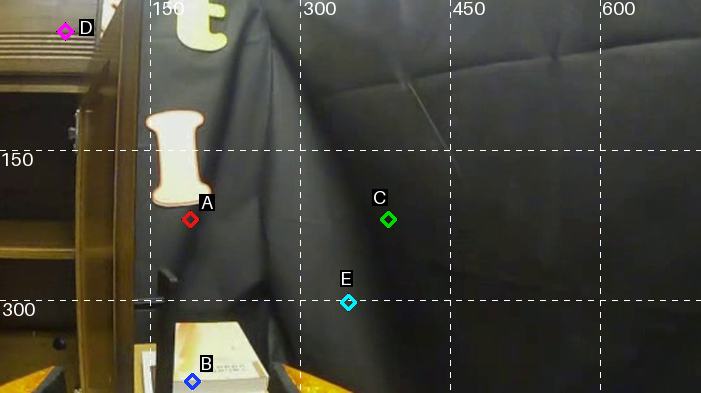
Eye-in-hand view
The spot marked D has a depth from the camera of 0.37 m.
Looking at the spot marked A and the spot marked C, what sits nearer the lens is the spot marked C.
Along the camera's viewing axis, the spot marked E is 0.98 m out.
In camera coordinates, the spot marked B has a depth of 0.59 m.
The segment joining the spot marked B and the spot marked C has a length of 0.52 m.
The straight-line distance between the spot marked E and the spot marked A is 0.55 m.
